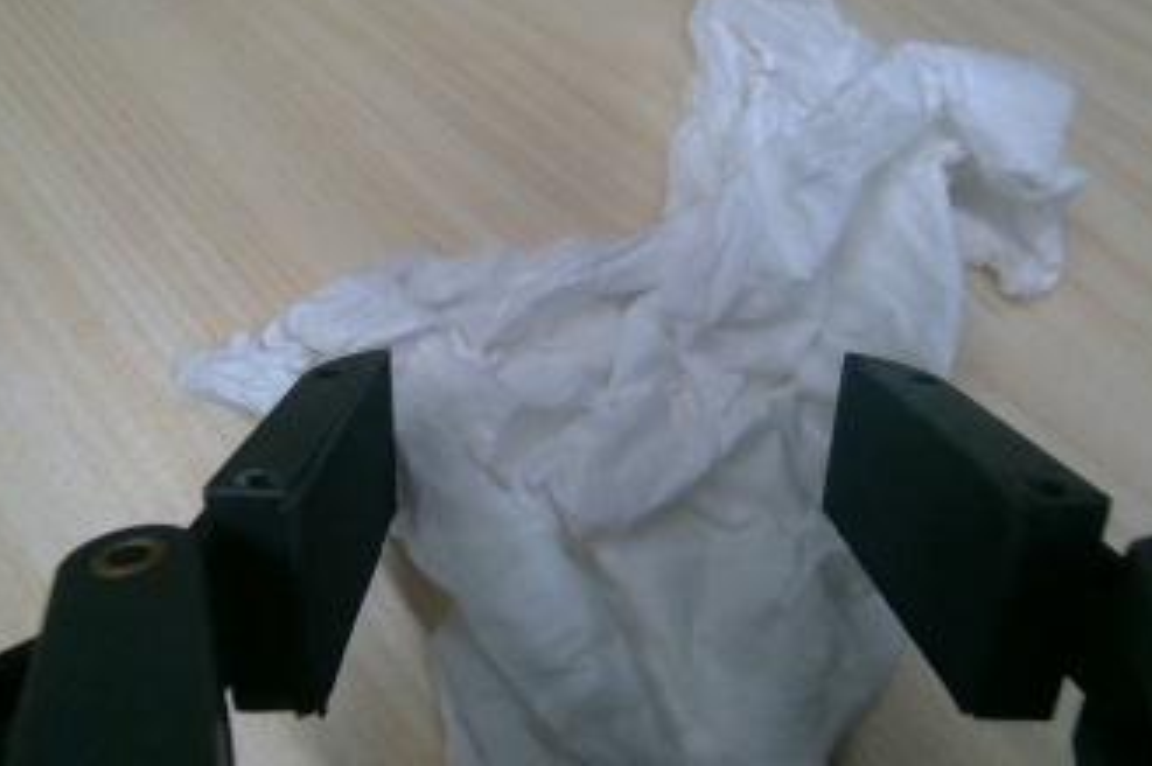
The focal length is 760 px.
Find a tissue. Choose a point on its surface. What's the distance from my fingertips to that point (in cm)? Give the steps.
Where the fingertips would meet: pixel (598, 390), depth ≈ 11.2 cm
Tissue: pixel (674, 400), depth ≈ 10.9 cm
Forward = object depth - fingertip depth = 10.9 - 11.2 = -0.3 cm
Right of the fingertips ≈ 1.1 cm
Down from the fingertips ≈ 0.1 cm
Straight-line distance = sqrt(forward^2 + right^2 + down^2) = sqrt((-0.3)^2 + 1.1^2 + 0.1^2) = 1.1 cm
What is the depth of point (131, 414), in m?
0.116
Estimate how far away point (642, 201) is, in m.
0.123
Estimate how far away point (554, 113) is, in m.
0.130
